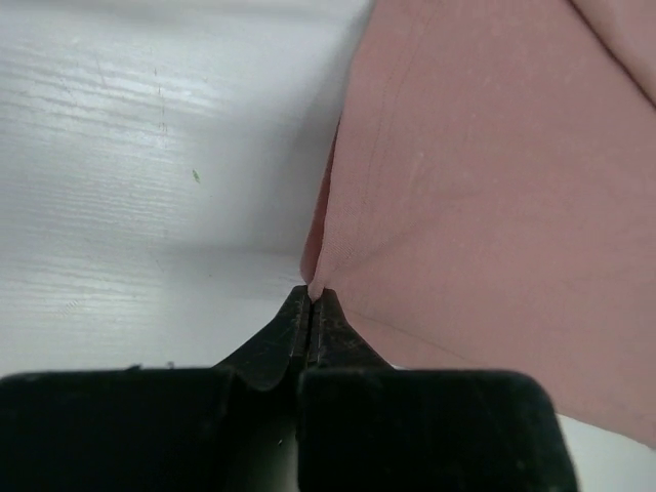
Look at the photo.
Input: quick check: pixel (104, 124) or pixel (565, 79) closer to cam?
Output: Pixel (104, 124)
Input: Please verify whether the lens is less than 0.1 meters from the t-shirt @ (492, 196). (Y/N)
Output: N
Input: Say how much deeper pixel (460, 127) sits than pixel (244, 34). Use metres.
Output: 0.027 meters
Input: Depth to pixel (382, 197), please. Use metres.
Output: 0.184 meters
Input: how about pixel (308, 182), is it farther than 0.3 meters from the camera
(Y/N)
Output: N
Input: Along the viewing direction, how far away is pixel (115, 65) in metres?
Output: 0.152 meters
